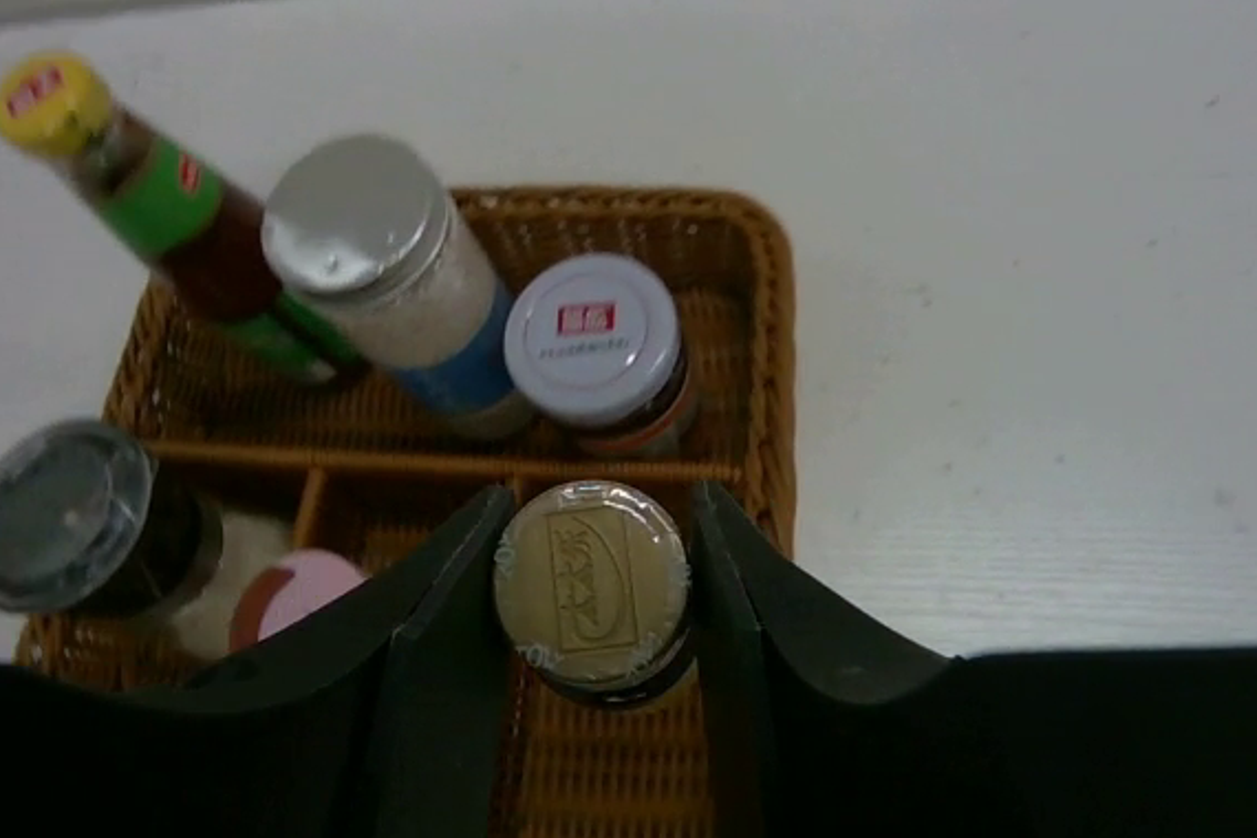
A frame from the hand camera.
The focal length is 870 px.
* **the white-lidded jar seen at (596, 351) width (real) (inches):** 2
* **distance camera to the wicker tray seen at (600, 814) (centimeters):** 32
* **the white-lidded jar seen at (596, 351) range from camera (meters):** 0.30
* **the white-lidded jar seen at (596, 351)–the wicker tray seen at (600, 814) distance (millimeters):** 175
